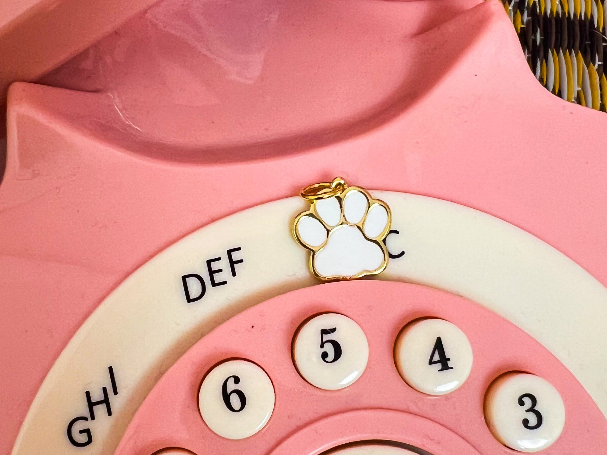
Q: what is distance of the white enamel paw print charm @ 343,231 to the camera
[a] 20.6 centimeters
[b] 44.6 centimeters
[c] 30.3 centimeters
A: [a] 20.6 centimeters
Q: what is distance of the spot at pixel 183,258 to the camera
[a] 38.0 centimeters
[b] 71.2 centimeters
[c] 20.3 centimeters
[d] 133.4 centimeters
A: [c] 20.3 centimeters
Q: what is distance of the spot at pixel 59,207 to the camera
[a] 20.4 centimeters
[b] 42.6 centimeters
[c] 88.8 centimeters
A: [a] 20.4 centimeters
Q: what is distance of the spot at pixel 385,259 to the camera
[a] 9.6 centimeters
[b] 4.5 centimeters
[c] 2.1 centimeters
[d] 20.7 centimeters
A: [d] 20.7 centimeters
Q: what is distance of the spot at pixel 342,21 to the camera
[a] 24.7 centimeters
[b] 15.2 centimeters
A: [a] 24.7 centimeters
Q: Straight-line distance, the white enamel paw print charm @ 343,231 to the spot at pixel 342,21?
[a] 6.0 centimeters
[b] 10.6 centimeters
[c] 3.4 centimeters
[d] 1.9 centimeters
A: [a] 6.0 centimeters
